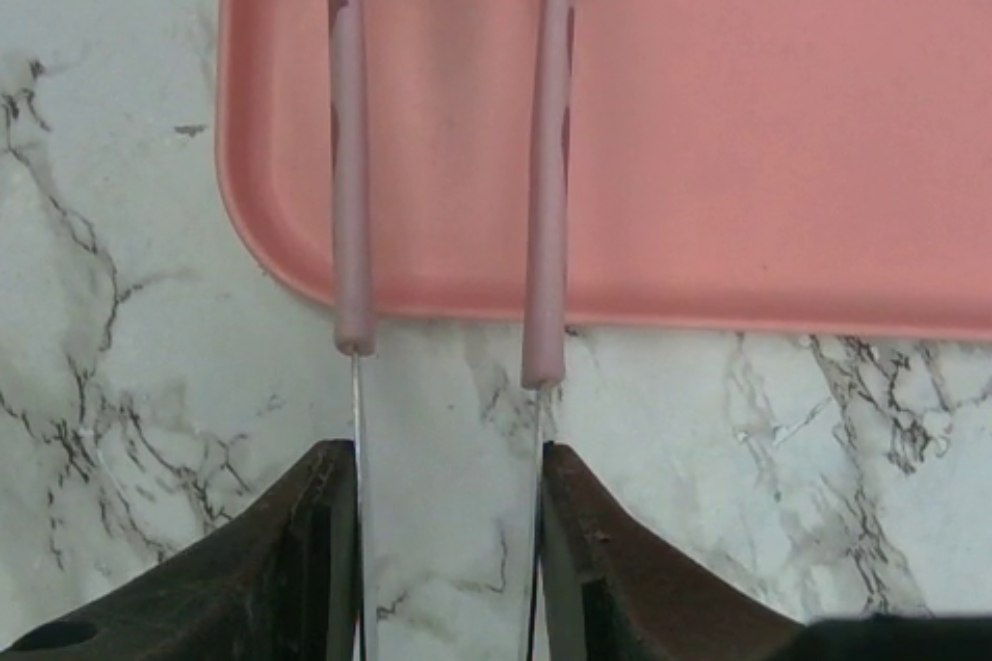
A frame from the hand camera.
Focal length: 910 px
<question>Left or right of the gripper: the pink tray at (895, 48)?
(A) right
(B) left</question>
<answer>A</answer>
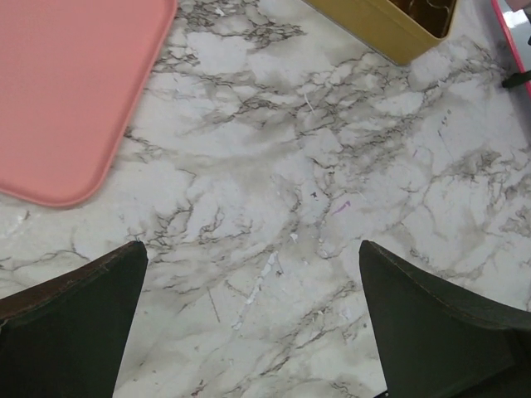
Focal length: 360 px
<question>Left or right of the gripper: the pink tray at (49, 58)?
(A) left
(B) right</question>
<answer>A</answer>
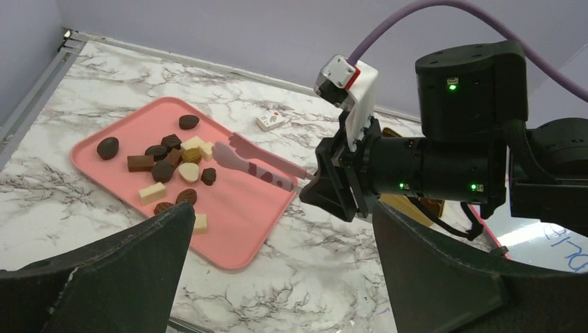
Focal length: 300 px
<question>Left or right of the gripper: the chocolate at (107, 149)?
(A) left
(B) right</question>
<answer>A</answer>
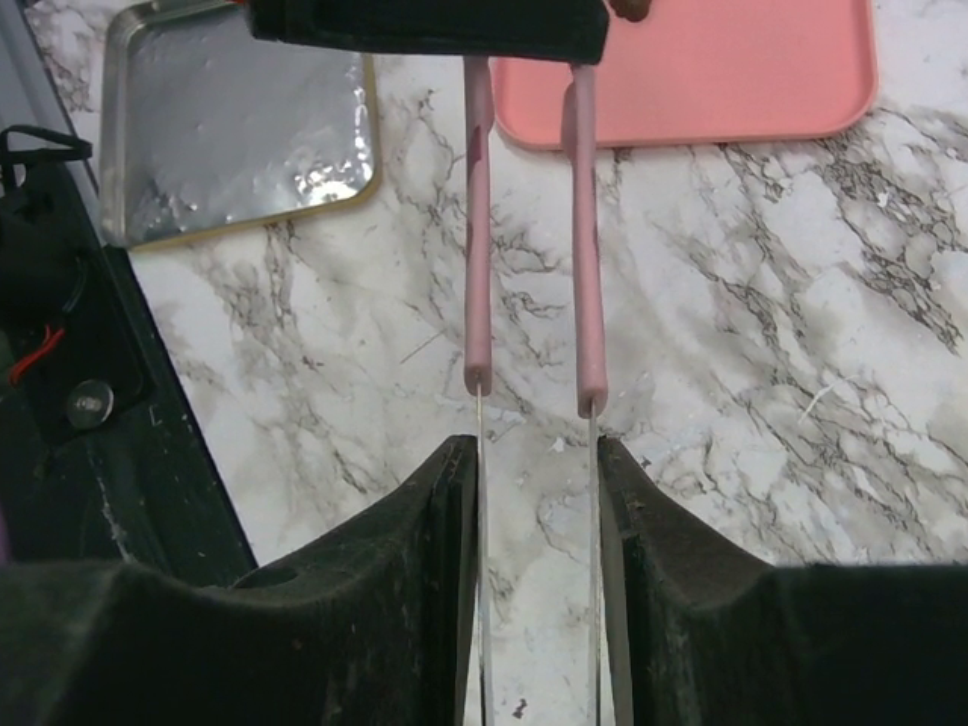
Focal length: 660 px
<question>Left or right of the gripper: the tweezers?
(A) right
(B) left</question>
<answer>A</answer>
